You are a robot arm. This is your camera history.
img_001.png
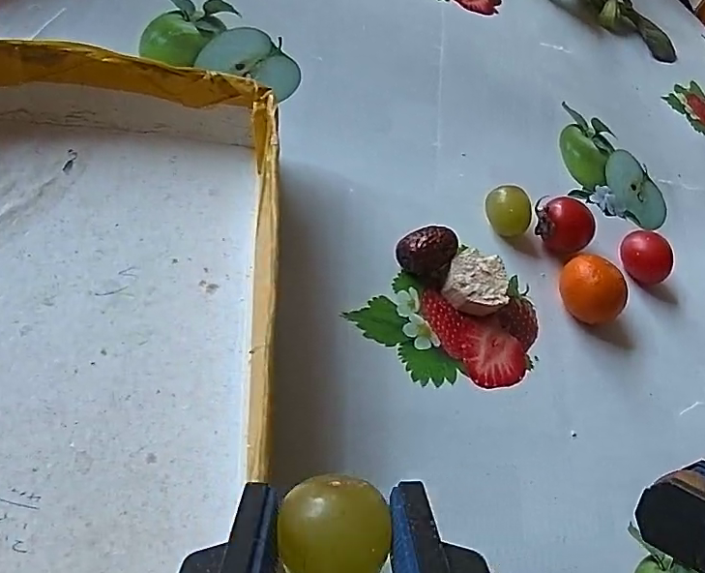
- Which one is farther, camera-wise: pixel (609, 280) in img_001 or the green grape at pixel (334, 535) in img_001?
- pixel (609, 280) in img_001
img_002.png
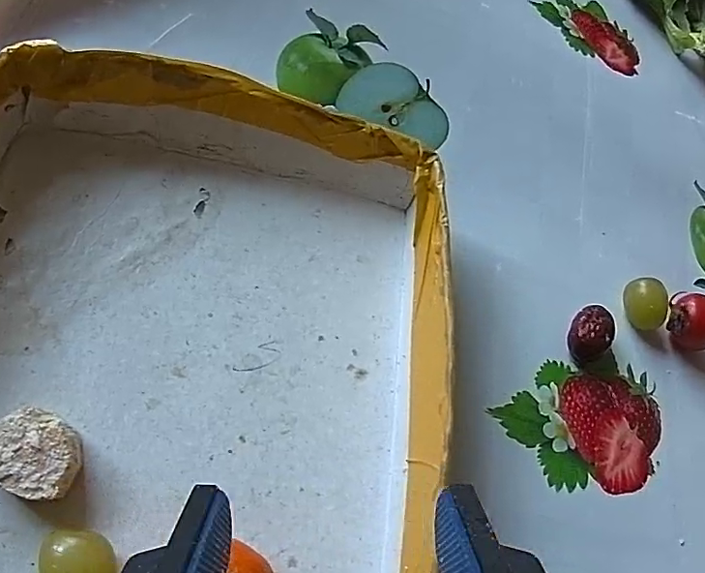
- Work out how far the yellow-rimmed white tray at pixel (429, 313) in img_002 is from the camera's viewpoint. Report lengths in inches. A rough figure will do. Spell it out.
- eight inches
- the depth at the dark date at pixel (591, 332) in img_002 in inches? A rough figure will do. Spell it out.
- ten inches
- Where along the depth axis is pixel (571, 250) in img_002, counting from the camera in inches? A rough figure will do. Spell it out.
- eleven inches
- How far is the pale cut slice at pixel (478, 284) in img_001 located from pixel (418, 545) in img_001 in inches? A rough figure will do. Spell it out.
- seven inches
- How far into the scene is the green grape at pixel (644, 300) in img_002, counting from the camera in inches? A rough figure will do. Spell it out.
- eleven inches
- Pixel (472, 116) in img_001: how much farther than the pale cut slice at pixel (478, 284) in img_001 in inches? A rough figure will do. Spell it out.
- three inches
